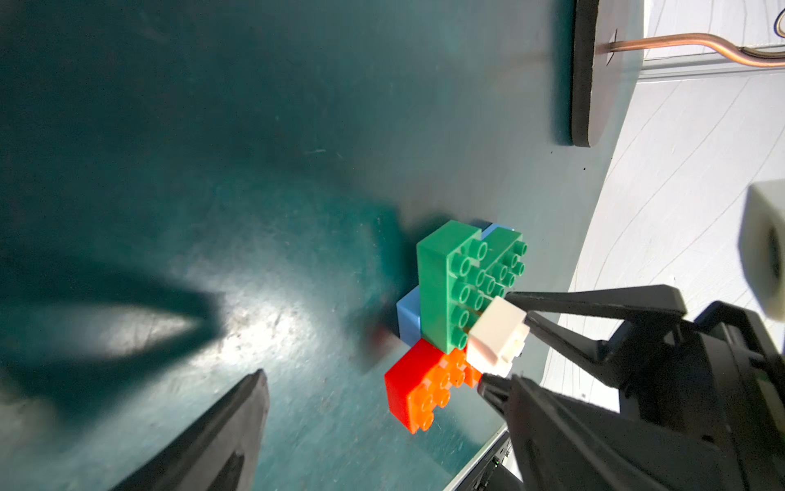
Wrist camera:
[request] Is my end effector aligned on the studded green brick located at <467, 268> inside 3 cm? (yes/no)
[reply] no
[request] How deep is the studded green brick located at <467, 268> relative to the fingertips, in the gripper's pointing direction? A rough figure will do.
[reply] 2 in
